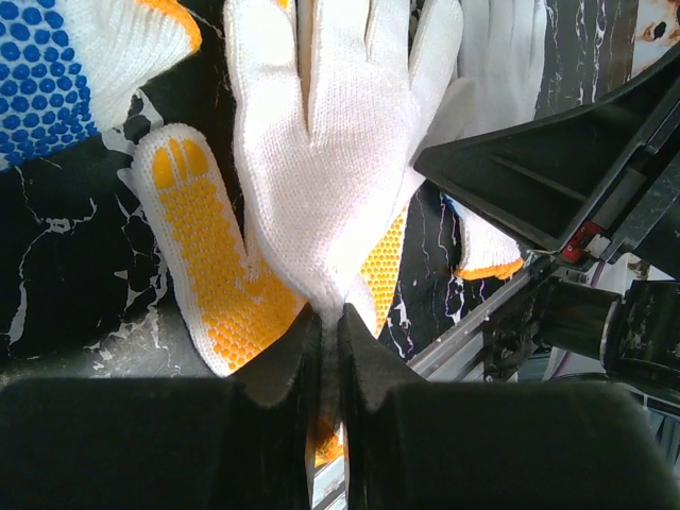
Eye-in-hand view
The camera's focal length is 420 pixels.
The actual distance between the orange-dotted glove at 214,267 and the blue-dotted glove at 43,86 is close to 83 millimeters.
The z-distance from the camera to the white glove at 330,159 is 154 millimeters.
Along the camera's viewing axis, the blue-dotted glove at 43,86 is 90 millimeters out.
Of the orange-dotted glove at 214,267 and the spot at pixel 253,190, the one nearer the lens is the spot at pixel 253,190.
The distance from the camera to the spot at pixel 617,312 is 344 millimeters.
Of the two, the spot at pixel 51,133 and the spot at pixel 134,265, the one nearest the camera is the spot at pixel 51,133.
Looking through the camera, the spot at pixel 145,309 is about 154 millimeters away.
